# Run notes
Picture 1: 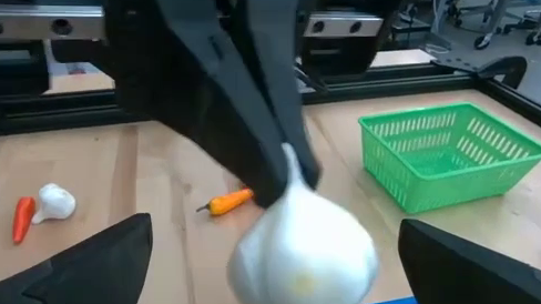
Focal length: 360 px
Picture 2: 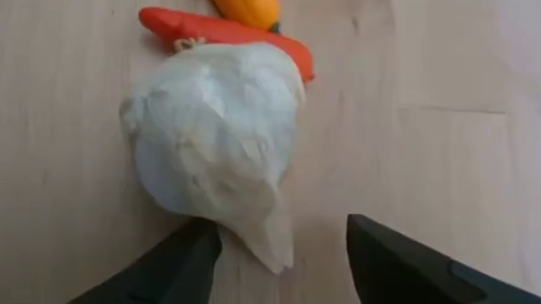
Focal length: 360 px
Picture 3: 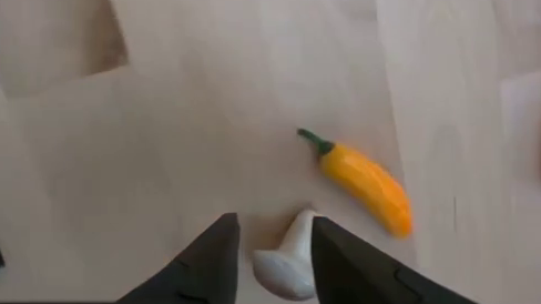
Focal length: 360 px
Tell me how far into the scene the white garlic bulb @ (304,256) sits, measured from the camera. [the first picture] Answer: 0.078 metres.
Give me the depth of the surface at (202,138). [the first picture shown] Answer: 0.116 metres.
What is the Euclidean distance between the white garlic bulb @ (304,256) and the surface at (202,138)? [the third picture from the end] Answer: 0.055 metres.
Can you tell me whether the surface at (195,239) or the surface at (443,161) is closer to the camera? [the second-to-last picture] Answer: The surface at (195,239).
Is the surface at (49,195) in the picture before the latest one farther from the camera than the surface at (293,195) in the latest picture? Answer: No.
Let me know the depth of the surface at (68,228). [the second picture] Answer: 0.090 metres.
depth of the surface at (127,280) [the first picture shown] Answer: 0.085 metres.
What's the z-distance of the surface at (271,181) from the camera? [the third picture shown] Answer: 0.147 metres.
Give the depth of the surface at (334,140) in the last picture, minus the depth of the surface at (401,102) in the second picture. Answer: 0.024 metres.
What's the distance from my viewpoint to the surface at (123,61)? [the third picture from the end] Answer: 0.121 metres.
